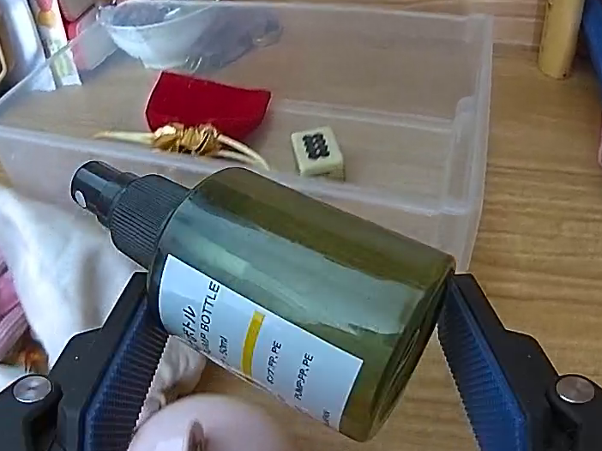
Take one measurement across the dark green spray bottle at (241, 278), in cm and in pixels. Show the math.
True size ≈ 3.7 cm
Endpoints: (203, 355), (287, 187)
Size in pixels = √((287 - 203)² + (355 - 187)²) = 188 px
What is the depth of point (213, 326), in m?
0.093
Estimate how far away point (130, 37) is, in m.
0.385
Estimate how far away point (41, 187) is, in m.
0.269
